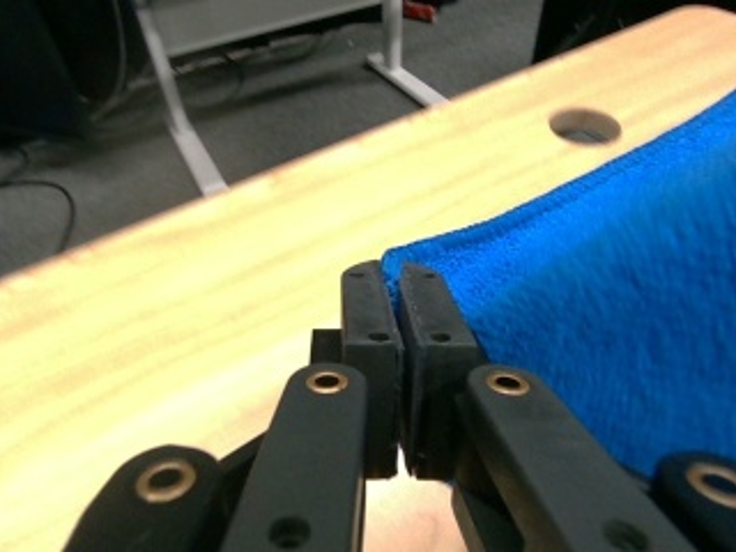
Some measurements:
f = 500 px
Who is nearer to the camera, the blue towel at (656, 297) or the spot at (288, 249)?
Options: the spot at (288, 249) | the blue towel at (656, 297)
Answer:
the blue towel at (656, 297)
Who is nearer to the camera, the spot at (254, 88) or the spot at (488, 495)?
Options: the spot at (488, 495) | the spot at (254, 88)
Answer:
the spot at (488, 495)
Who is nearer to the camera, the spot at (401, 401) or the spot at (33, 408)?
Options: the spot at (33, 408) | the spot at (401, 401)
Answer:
the spot at (401, 401)
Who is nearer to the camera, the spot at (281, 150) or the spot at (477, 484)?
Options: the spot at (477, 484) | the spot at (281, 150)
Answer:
the spot at (477, 484)
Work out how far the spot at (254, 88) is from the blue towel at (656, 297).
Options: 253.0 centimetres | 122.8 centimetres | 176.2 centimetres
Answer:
176.2 centimetres
